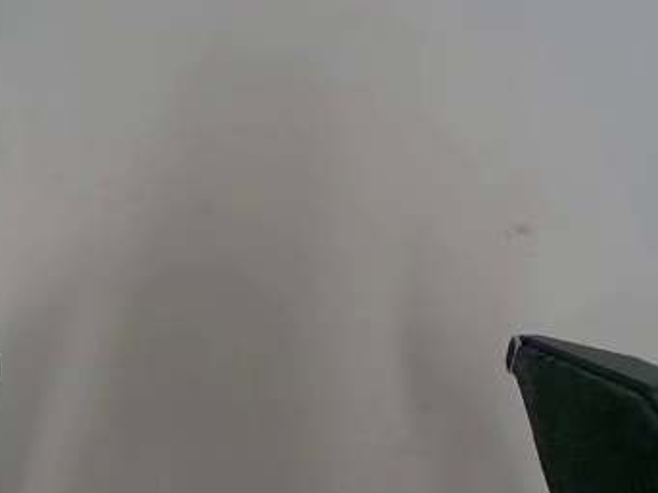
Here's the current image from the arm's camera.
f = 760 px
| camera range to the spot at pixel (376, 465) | 5 inches |
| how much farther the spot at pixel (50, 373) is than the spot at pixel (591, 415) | 2 inches |
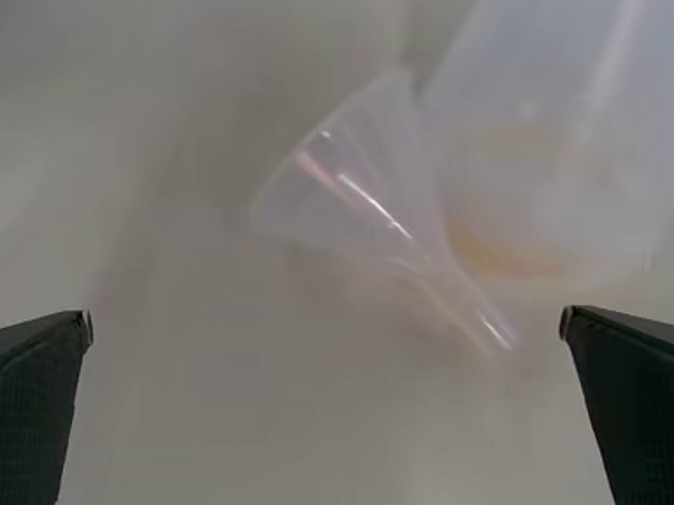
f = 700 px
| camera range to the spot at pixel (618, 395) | 3 inches |
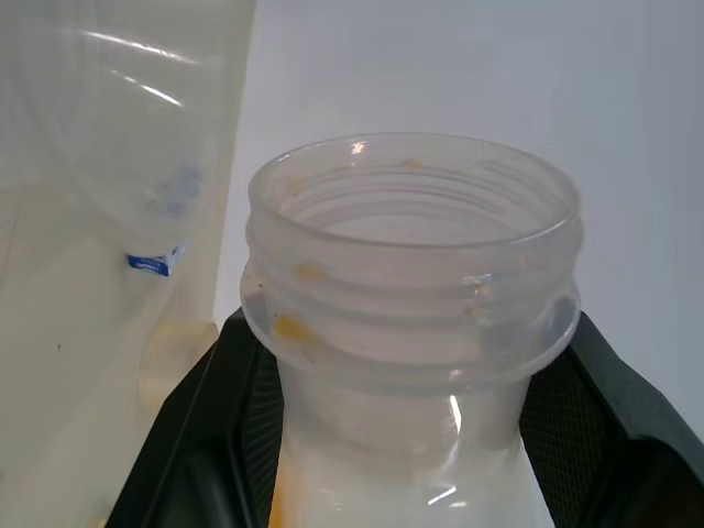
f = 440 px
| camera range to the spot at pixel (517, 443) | 3 inches |
